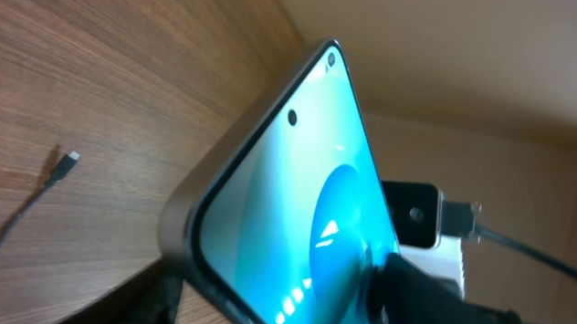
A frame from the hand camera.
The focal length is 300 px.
Q: Estimate how far from the lens the phone seen at (305, 180) is.
A: Around 7.1 centimeters.
Q: Give the depth of pixel (189, 168) relative to the camera.
A: 44.6 centimeters.
Q: Checking: how far is pixel (298, 10) from the phone seen at (305, 180)?
A: Roughly 55.6 centimeters in a straight line.
Q: How far away from the viewer does pixel (176, 22) sit?
A: Around 36.3 centimeters.
Q: From the viewpoint of this shot, is pixel (302, 290) under 17 centimeters away? Yes or no?
A: Yes.
Q: Work out how far pixel (100, 130) is from the camera's viewpoint.
A: I'd say 31.5 centimeters.
Q: How far would I have to move to get from pixel (176, 22) to pixel (100, 130) in a straight line?
A: approx 16.0 centimeters
Q: Based on this photo, what's the distance between pixel (252, 71) and pixel (189, 168)?
A: Just about 20.5 centimeters.
